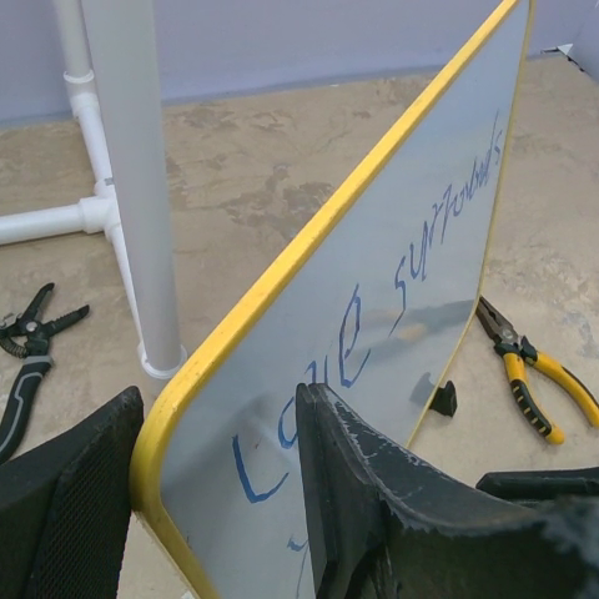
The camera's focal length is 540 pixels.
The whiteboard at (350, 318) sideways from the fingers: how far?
right by 45 mm
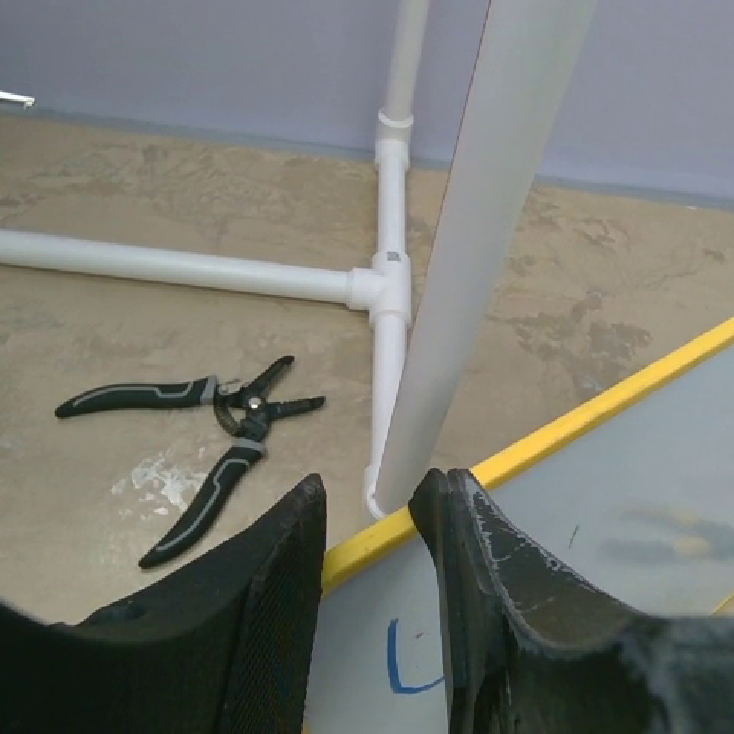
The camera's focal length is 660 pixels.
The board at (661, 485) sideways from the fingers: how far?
right by 89 mm
